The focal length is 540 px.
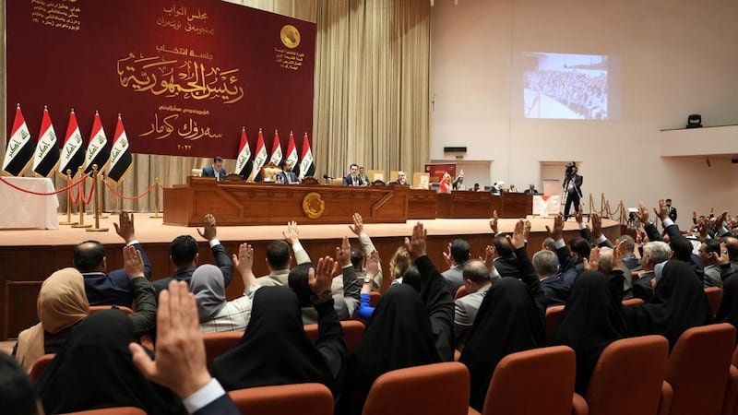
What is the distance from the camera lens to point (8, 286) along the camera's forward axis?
4.14 m

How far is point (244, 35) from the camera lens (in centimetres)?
1142

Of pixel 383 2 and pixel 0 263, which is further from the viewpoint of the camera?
pixel 383 2

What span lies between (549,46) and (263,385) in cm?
1696

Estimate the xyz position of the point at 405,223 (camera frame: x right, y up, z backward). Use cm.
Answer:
(63, -28, -924)

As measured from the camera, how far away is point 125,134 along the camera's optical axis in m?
9.61

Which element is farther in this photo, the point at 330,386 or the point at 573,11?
the point at 573,11

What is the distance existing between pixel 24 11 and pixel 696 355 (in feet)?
33.3

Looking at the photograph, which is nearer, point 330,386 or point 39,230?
point 330,386

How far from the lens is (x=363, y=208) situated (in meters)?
8.70

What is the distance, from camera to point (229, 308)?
255 centimetres

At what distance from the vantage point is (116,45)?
32.3ft

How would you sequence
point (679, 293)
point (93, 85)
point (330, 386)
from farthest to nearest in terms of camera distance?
point (93, 85)
point (679, 293)
point (330, 386)

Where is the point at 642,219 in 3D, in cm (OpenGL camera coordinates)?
(217, -9, -427)

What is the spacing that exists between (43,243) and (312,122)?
8328 mm

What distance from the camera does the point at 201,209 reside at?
7.00 meters

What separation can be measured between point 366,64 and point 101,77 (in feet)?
24.6

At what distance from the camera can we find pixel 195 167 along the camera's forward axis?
13.1 m

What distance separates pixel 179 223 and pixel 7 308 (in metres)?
3.21

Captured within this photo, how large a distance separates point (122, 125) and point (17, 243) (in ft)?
16.6

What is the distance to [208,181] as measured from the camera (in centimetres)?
705

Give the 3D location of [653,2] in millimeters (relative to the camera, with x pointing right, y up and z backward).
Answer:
(8899, 6418, -16844)

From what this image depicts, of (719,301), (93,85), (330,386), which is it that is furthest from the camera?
(93,85)
